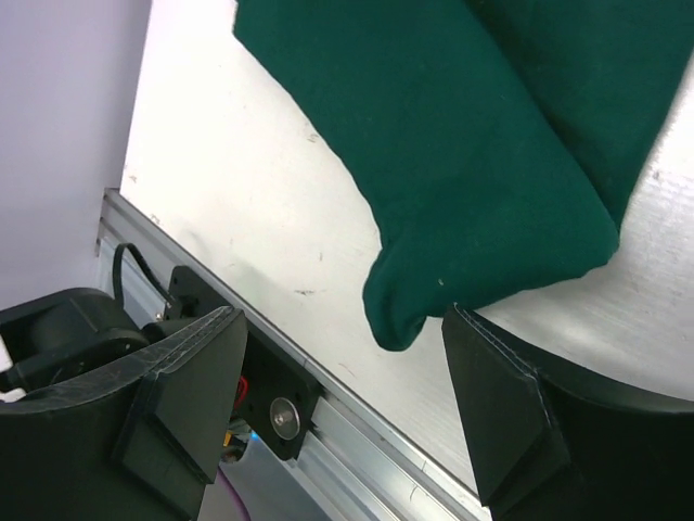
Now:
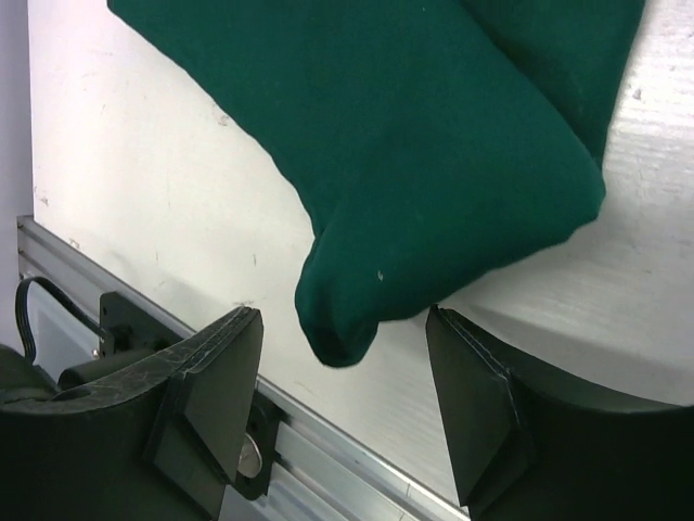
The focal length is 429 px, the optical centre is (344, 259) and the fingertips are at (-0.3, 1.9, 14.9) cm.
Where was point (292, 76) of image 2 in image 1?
[383, 115]
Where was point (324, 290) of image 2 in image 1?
[391, 287]
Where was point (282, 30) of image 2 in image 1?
[381, 77]
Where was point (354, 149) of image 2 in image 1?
[427, 182]
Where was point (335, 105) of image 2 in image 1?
[416, 145]
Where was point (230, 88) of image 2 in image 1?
[327, 115]
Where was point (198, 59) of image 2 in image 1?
[303, 87]
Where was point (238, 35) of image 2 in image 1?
[342, 74]
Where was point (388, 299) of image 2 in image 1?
[444, 300]
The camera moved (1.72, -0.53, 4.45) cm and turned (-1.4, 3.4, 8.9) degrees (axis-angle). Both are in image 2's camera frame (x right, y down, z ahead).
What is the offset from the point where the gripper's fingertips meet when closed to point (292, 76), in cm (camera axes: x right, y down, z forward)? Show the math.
In image 1: (383, 115)
Lens distortion: small
Corrected for the turn = (383, 115) rotated by (1.4, -3.4, -8.9) degrees = (334, 101)
Parallax in x = 334 - 292 = 42 px
Pixels from centre = 334 - 344 = -10 px
Depth = (focal length * move right - pixels from centre * move ahead) / parallax = (429 * 1.72 - (-10) * 4.45) / 42 = (737.88 - (-44.5)) / 42 = 782.38 / 42 = 18.6 cm
Right of the camera = (x - centre x) * depth / focal length = (292 - 344) * 18.6 / 429 = -2.3 cm
Down from the camera = (y - centre y) * depth / focal length = (76 - 259) * 18.6 / 429 = -7.9 cm
From the fingertips = (right, down, depth) - fingertips = (-2.3, -7.9, 18.6) - (-0.3, 1.9, 14.9) = (-2.0, -9.8, 3.7) cm
Would closing now pinch that exact spot? no
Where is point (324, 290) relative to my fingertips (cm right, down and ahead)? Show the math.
In image 1: (391, 287)
Lens distortion: small
Corrected for the turn = (391, 287) rotated by (1.4, -3.4, -8.9) degrees = (368, 271)
Parallax in x = 368 - 324 = 44 px
Pixels from centre = 368 - 344 = 24 px
Depth = (focal length * move right - pixels from centre * move ahead) / parallax = (429 * 1.72 - 24 * 4.45) / 44 = (737.88 - 106.8) / 44 = 631.08 / 44 = 14.3 cm
Right of the camera = (x - centre x) * depth / focal length = (324 - 344) * 14.3 / 429 = -0.7 cm
Down from the camera = (y - centre y) * depth / focal length = (290 - 259) * 14.3 / 429 = 1.0 cm
From the fingertips = (right, down, depth) - fingertips = (-0.7, 1.0, 14.3) - (-0.3, 1.9, 14.9) = (-0.4, -0.9, -0.6) cm
Would closing now pinch that exact spot? maybe
